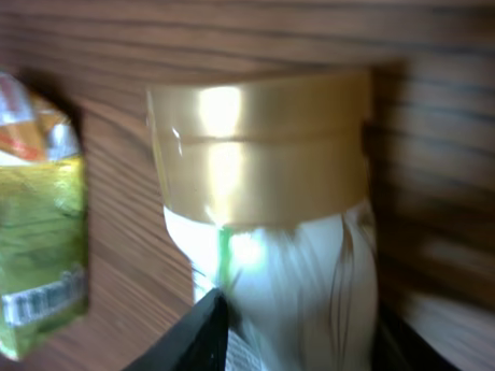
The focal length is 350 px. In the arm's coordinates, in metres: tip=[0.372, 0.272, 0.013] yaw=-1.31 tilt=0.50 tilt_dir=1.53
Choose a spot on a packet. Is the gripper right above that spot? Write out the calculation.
Packet: pixel (18, 226)
Spot straight below the gripper: (291, 308)
Gap right in the image ≈ -0.137 m
Gap up in the image ≈ -0.004 m
Image right, in the arm's axes = (cos(yaw), sin(yaw)) = (cos(-1.31), sin(-1.31)) = (0.258, -0.966)
Image up, in the arm's axes = (-sin(yaw), cos(yaw)) = (0.966, 0.258)
Move = gap right * image right + gap up * image up = -0.137 * (0.258, -0.966) + (-0.004) * (0.966, 0.258) = (-0.039, 0.131) m
Target = tip + move = (0.372, 0.272) + (-0.039, 0.131) = (0.333, 0.403) m
Length of the move = sqrt((-0.039)^2 + 0.131^2) = 0.137 m
Lined up (within 0.02 m)? 0.137 >= 0.02, so no
